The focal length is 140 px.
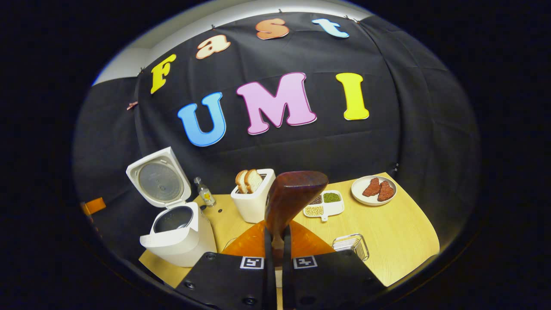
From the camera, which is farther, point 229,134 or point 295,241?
point 229,134

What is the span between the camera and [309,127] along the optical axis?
65.5cm

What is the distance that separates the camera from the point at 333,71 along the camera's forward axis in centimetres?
53.5

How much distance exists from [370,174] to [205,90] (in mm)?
1135

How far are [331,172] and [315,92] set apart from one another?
1.599 feet

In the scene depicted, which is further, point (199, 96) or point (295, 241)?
point (199, 96)

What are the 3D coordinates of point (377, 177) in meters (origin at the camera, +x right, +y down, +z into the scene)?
(0.451, 0.097, 0.491)

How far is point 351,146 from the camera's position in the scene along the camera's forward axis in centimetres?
66.5

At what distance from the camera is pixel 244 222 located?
49.8 centimetres

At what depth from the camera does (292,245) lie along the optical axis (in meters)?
0.08

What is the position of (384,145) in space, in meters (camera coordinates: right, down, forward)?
(0.650, -0.083, 0.639)

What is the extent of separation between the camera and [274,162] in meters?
0.74

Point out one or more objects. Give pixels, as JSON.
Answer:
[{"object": "wooden spoon", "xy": [292, 196]}, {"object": "table", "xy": [387, 245]}]

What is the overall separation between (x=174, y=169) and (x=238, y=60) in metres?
0.68

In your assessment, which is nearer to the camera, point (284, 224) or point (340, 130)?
point (284, 224)

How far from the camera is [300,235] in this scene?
0.318ft

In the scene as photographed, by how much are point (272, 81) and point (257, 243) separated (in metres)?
0.71

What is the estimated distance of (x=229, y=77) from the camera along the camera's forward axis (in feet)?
1.95
